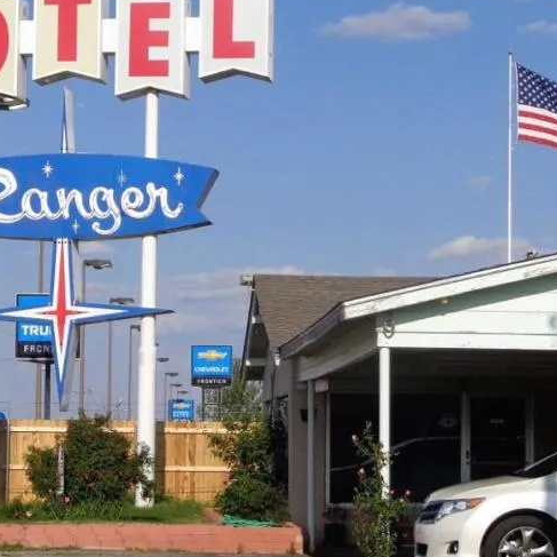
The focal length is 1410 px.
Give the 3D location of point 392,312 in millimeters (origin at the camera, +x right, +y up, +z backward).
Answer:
(1232, -369, -15253)

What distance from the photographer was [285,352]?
69.5 ft

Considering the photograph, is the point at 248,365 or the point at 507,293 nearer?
the point at 507,293

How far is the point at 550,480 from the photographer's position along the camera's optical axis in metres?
14.6

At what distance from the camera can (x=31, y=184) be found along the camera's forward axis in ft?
85.1

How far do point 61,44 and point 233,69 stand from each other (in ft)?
10.9

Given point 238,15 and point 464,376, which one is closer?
point 464,376

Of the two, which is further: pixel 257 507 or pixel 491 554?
pixel 257 507

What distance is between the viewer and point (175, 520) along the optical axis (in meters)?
23.8

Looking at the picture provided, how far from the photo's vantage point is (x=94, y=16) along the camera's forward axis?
2634 centimetres

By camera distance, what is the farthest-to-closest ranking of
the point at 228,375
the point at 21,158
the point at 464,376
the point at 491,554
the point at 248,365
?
1. the point at 228,375
2. the point at 248,365
3. the point at 21,158
4. the point at 464,376
5. the point at 491,554

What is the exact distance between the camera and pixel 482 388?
22010mm

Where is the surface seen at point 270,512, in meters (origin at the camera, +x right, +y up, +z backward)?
(-0.13, -3.77, -22.81)

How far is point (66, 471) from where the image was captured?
22.9m

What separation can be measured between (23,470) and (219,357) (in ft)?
128

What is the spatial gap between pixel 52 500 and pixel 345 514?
4.69 metres

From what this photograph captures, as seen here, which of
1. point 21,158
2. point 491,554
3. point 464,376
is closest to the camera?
point 491,554

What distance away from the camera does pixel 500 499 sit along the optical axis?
14.5 m

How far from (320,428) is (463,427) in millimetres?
2320

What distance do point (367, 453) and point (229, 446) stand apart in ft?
30.0

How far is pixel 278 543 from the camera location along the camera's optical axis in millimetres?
20134

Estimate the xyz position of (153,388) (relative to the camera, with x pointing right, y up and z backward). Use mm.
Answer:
(-2294, -2021, -26042)

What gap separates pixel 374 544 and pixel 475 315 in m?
2.82
